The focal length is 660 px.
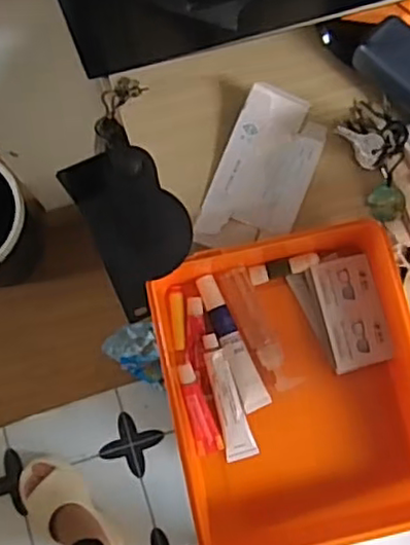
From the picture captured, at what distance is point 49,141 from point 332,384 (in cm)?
66.1

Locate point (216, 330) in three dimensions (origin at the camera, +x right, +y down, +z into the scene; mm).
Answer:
(11, 53, 593)

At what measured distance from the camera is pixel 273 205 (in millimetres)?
627

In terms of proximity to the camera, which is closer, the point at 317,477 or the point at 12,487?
the point at 317,477

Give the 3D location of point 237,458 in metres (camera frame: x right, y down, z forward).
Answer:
(0.029, 0.164, 0.579)

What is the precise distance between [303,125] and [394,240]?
14.2cm

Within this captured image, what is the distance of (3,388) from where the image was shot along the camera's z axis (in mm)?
1359

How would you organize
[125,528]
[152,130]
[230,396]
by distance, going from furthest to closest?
[125,528], [152,130], [230,396]

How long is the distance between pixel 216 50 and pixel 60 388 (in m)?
0.899

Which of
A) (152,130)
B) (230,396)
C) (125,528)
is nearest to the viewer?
(230,396)

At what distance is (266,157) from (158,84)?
131 millimetres

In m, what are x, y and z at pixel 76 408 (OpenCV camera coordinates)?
(-0.254, 0.272, 1.317)

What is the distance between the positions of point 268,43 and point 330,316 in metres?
0.283

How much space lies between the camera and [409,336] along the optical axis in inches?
21.61

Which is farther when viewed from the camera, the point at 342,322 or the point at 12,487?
the point at 12,487

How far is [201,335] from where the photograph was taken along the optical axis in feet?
1.949

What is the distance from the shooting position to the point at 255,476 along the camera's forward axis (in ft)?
1.969

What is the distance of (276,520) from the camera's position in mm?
602

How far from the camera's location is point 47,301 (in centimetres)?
134.9

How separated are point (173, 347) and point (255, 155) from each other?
7.85 inches

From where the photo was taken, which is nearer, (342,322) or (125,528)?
(342,322)

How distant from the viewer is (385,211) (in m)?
0.628

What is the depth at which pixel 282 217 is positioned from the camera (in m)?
0.627
